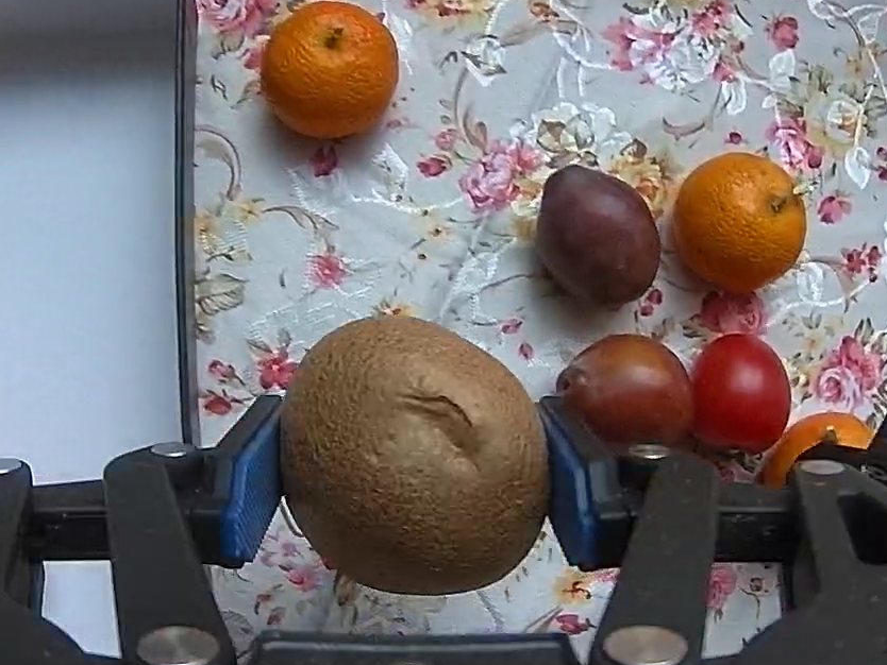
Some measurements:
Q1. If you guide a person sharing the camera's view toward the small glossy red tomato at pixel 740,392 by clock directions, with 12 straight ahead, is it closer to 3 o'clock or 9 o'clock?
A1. 3 o'clock

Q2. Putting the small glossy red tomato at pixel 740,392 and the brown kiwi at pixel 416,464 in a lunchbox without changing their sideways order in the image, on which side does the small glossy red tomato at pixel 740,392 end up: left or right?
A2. Right

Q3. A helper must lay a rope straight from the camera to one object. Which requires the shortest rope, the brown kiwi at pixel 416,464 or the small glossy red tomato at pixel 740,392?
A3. The brown kiwi

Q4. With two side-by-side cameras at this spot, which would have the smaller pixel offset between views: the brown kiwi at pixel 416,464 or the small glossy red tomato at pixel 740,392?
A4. The small glossy red tomato

